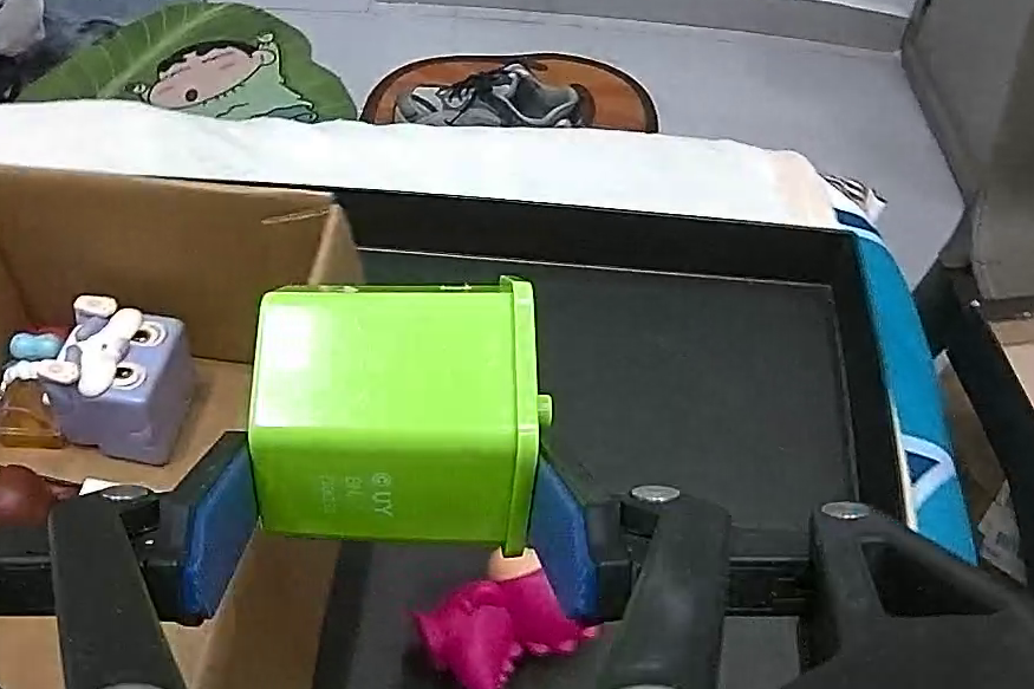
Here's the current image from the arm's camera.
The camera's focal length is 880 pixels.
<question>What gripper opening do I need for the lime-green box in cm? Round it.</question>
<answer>5</answer>
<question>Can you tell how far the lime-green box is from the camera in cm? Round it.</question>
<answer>13</answer>
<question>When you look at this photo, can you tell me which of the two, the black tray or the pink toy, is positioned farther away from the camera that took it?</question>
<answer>black tray</answer>
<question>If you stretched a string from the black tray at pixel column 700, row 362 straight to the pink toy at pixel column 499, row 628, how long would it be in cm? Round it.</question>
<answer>15</answer>
